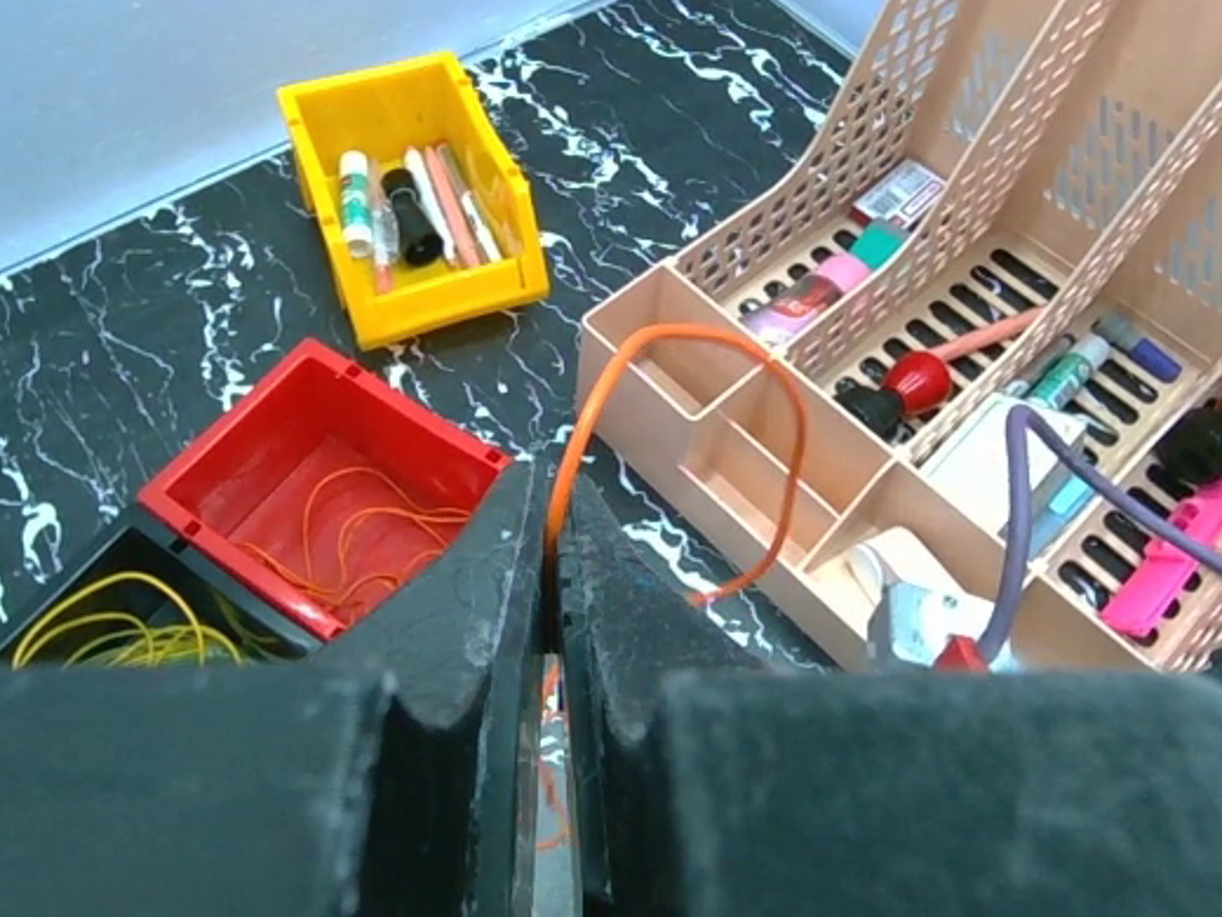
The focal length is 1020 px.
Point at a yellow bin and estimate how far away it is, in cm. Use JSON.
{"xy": [393, 106], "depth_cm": 68.1}
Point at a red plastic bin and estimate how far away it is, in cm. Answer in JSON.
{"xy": [323, 433], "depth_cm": 57.4}
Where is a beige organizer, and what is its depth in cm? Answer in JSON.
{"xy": [1180, 5], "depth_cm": 52.6}
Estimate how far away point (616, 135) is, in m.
0.746
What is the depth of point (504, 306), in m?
0.617
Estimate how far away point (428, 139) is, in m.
0.710
